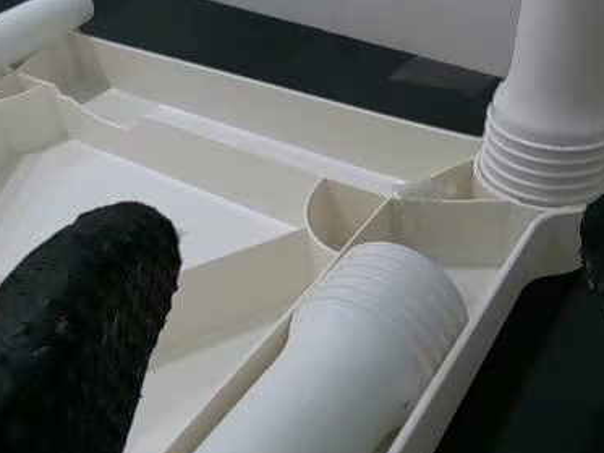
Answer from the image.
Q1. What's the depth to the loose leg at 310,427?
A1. Roughly 192 millimeters.

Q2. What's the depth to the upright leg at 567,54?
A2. Roughly 226 millimeters.

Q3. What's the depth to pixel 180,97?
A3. Roughly 403 millimeters.

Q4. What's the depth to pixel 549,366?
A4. Roughly 242 millimeters.

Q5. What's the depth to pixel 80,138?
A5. Roughly 388 millimeters.

